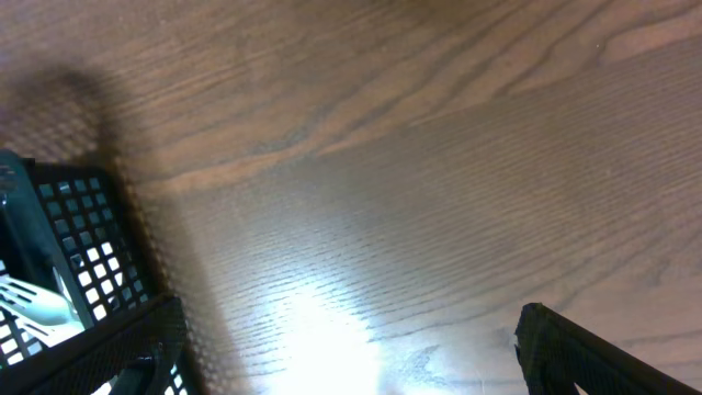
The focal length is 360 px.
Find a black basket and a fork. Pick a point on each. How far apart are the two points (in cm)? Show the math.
Black basket: at (67, 234), depth ≈ 22.3 cm
Fork: at (47, 316), depth ≈ 28.1 cm
Gap in the image plane ≈ 9.5 cm
Depth gap = 28.1 - 22.3 = 5.8 cm
Distance = sqrt(gap in the image plane^2 + depth gap^2) = sqrt(9.5^2 + 5.8^2) = 11.1 cm
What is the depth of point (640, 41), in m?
0.254
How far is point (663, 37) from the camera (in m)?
0.253
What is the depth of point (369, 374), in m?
0.305
